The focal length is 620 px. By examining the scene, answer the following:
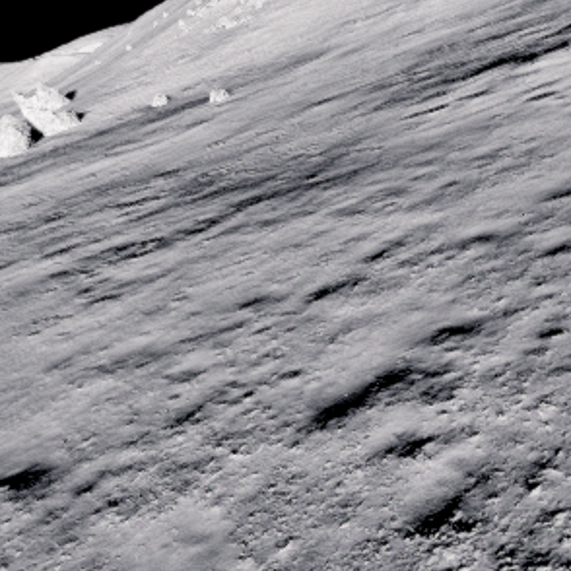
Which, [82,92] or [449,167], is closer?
[449,167]

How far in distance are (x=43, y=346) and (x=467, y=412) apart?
900 cm

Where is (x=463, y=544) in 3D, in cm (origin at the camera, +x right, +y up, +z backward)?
(148, -215, -493)

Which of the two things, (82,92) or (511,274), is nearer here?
(511,274)

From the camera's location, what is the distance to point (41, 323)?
13.9 meters

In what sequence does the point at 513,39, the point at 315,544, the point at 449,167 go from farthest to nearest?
the point at 513,39, the point at 449,167, the point at 315,544

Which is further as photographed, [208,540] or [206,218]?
[206,218]

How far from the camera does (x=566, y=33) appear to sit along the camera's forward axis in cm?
1973

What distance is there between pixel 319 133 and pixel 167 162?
716cm

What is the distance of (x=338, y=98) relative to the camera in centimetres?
2394

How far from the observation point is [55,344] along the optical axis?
41.3 ft

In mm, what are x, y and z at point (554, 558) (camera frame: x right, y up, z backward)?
(2070, -2101, -4454)

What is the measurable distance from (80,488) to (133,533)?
4.67 ft

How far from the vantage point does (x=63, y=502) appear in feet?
26.0

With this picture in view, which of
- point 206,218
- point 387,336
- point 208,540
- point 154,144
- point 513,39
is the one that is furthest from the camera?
point 154,144

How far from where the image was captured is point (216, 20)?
57.0 meters

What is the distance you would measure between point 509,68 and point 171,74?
34752 millimetres

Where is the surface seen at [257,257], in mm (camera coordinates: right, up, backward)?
(-451, 557, -12593)

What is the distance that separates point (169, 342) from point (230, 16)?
5125 centimetres

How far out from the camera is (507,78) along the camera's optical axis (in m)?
17.5

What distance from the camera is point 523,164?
1160 cm

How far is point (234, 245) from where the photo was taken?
13686 millimetres

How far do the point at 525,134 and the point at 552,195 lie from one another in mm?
3529
